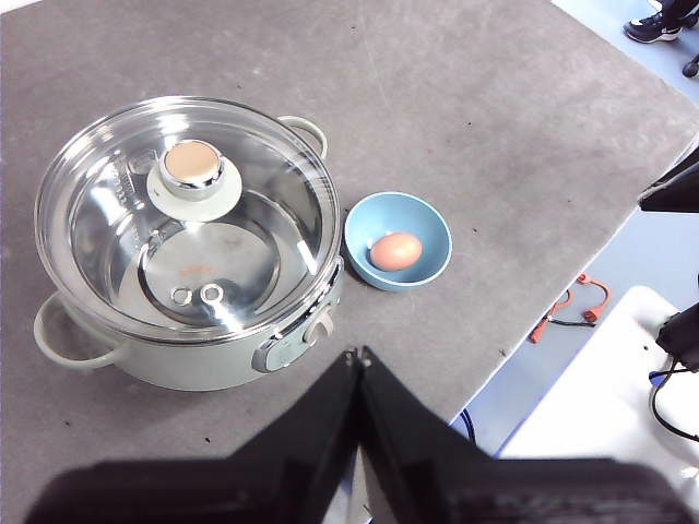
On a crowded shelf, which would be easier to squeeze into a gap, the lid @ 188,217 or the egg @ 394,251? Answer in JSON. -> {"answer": "the egg"}
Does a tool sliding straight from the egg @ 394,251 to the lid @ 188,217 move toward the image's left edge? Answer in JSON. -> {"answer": "yes"}
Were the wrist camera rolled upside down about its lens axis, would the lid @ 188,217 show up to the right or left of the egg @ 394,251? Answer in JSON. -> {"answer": "right"}
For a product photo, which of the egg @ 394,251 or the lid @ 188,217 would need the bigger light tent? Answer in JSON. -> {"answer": "the lid"}
